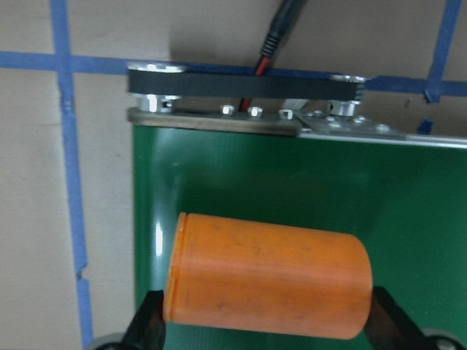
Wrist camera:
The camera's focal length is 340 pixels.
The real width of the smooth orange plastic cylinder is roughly 4.6 cm.
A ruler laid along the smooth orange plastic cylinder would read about 8.4 cm.
